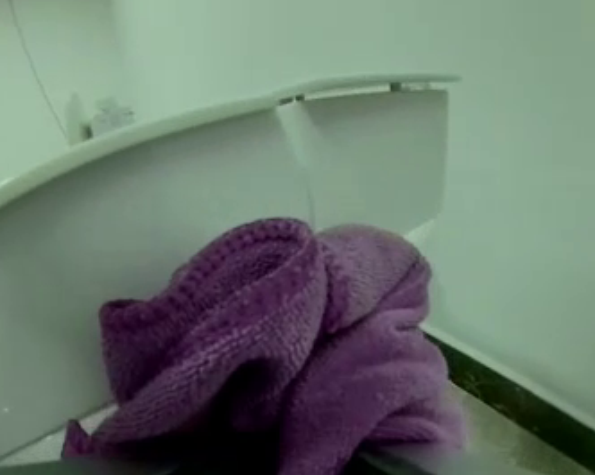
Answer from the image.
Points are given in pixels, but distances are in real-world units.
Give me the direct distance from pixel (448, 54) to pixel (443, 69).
0.021 m
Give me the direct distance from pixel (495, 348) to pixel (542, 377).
0.092 m
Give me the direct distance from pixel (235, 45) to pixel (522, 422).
1.108 m
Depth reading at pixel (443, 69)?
0.330 m
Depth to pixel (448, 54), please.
0.316 m
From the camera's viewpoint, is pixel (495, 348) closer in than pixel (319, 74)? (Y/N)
Y
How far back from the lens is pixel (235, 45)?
0.703 m
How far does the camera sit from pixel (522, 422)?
0.325 m
